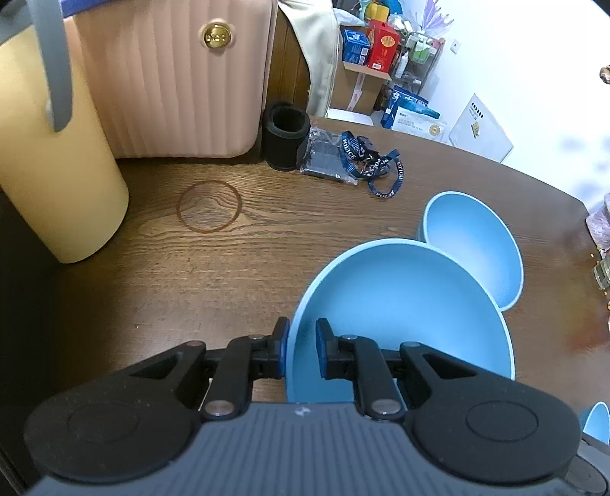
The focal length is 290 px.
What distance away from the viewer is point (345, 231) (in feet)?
1.075

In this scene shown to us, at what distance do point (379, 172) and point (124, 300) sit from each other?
0.347 m

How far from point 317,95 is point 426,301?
48.7cm

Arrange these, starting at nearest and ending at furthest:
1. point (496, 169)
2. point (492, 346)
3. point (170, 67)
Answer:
point (492, 346) → point (170, 67) → point (496, 169)

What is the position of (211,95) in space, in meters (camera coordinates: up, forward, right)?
(0.163, 0.247, -0.095)

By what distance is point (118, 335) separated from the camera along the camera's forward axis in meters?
0.226

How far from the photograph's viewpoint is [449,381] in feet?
0.212

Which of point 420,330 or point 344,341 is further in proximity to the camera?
point 420,330

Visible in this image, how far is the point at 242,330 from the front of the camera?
0.833ft

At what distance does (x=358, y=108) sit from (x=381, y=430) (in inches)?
77.09

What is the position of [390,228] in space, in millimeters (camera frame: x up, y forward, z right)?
(32, 342, 106)

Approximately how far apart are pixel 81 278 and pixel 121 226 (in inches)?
3.04

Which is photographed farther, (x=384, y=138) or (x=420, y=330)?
(x=384, y=138)

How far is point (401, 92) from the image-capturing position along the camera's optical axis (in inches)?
61.91

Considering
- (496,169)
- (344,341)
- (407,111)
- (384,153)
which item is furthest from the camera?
(407,111)

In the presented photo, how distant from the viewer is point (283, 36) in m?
0.398

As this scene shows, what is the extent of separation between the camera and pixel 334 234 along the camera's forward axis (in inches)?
12.73

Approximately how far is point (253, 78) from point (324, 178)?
161mm

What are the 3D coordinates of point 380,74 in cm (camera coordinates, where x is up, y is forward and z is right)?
(106.3, 139.7, 44.6)

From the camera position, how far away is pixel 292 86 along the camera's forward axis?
0.487 m

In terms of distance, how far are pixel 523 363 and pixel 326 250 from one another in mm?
314

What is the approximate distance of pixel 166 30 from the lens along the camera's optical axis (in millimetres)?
173

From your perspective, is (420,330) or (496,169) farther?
(496,169)
